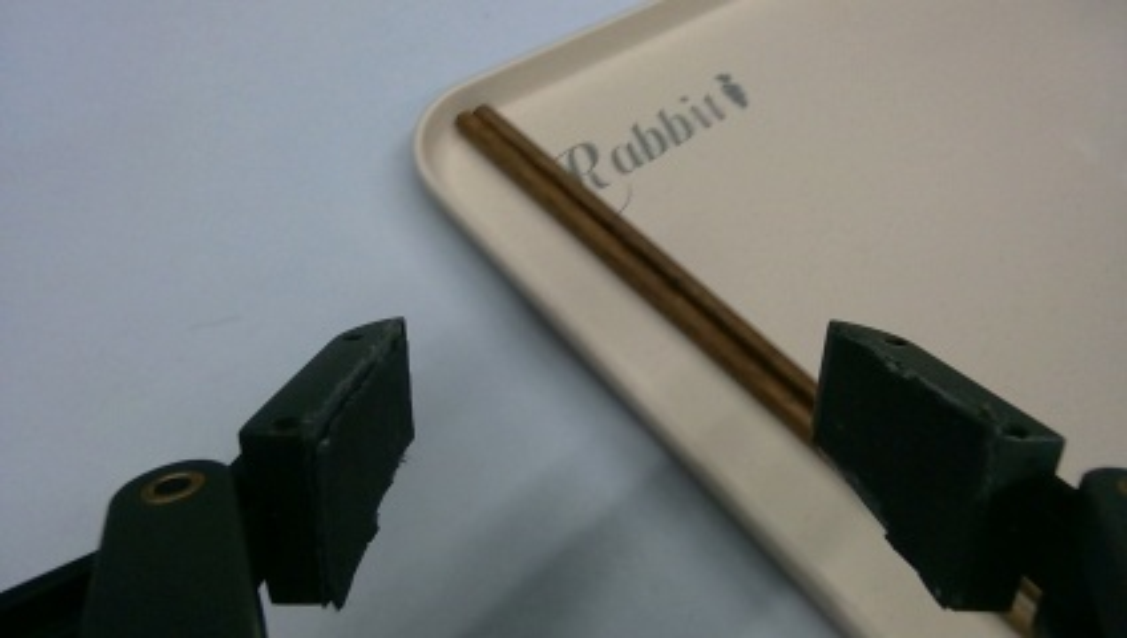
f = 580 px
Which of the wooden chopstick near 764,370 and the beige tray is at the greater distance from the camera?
the beige tray

